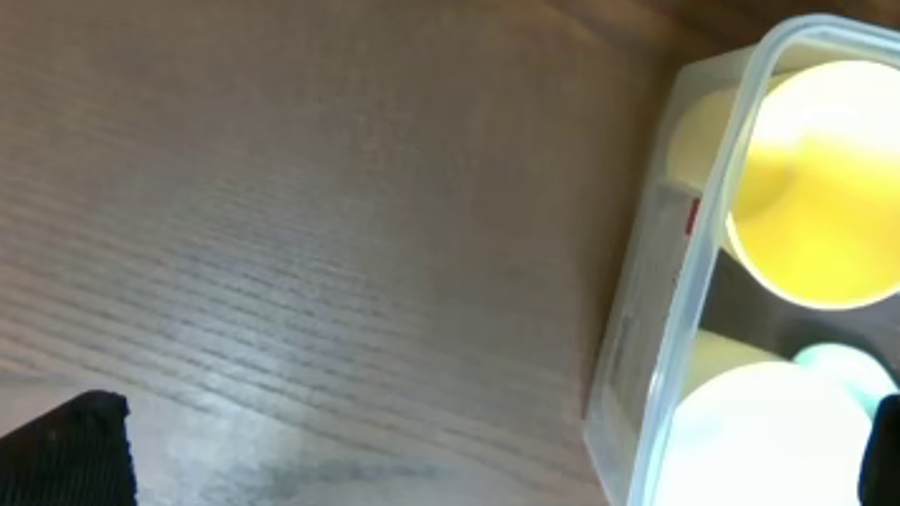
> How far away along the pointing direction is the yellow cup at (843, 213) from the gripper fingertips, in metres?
It's 0.178 m.
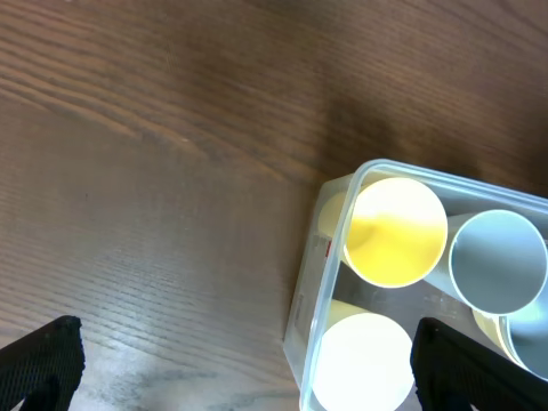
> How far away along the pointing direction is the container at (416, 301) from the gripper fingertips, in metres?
It's 0.206 m.
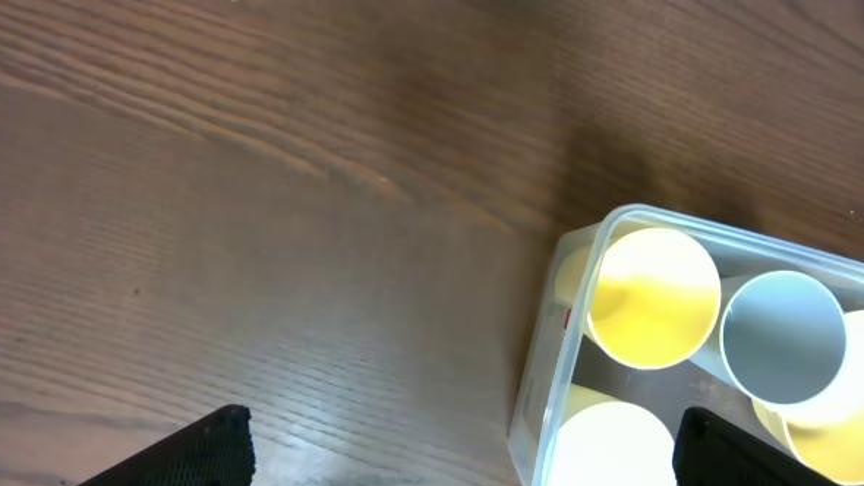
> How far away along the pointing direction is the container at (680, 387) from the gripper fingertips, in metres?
It's 0.206 m.
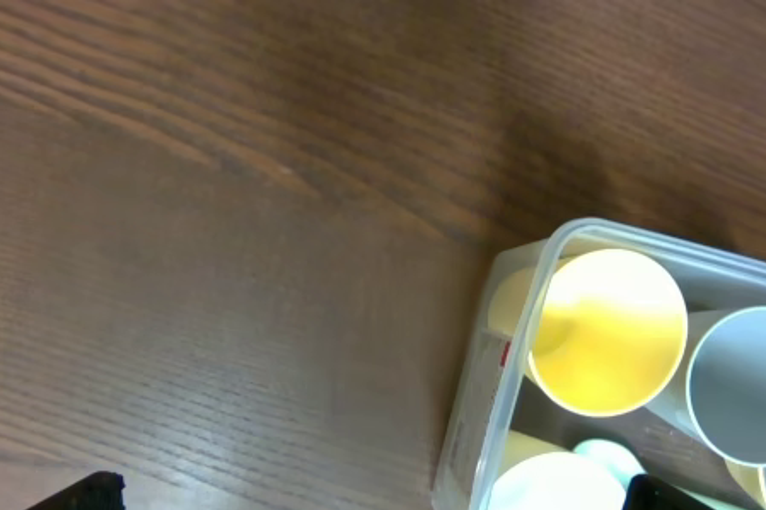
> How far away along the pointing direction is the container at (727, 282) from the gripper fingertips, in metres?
It's 0.166 m.
